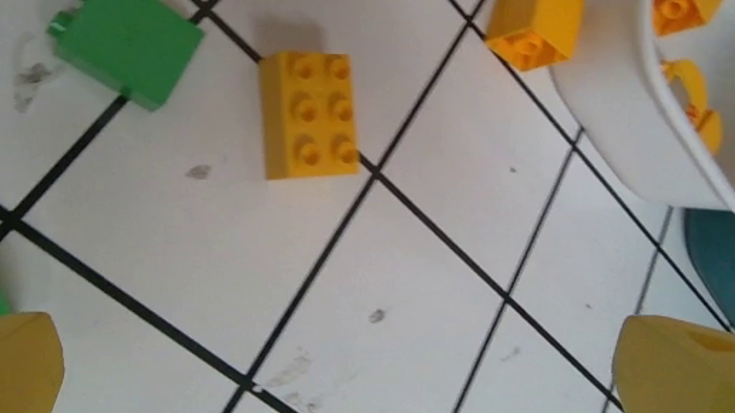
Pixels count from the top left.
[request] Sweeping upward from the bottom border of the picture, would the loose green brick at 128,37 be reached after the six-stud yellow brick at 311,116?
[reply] yes
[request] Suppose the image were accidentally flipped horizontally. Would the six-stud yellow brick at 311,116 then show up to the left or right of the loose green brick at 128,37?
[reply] left
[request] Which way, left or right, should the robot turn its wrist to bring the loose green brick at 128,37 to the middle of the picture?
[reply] left
